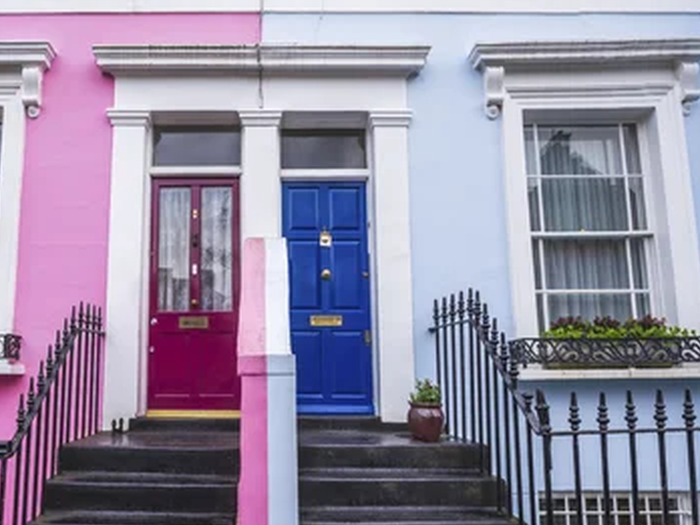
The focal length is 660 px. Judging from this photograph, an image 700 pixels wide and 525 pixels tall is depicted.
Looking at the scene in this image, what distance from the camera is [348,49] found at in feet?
21.1

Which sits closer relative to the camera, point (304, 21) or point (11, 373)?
point (11, 373)

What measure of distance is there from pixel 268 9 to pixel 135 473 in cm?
463

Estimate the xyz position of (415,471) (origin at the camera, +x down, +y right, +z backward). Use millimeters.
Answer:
(1516, 467, -4731)

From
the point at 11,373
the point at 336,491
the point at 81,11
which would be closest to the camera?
the point at 336,491

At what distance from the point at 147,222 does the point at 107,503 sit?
2.93m

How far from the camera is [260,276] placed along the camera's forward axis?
3675 millimetres

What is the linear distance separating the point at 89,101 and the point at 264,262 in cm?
361

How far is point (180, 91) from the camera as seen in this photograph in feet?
20.9

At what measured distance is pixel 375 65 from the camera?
647 centimetres

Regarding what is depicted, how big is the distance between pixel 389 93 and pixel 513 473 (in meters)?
3.65

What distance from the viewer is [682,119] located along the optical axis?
6.73m

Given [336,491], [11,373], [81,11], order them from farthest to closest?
[81,11]
[11,373]
[336,491]

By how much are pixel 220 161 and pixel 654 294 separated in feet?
14.3

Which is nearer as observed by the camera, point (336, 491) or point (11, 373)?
point (336, 491)

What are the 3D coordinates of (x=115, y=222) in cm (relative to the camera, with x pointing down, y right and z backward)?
(-37, -218, -598)

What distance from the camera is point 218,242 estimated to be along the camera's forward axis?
639 centimetres

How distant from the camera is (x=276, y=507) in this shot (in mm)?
3297

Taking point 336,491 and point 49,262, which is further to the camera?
point 49,262

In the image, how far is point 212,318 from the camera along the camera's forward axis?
617cm

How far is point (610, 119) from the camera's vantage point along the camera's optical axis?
6.95 meters

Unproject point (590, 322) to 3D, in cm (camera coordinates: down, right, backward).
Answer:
(58, 221, -637)

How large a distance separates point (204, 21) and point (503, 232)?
3.58 meters
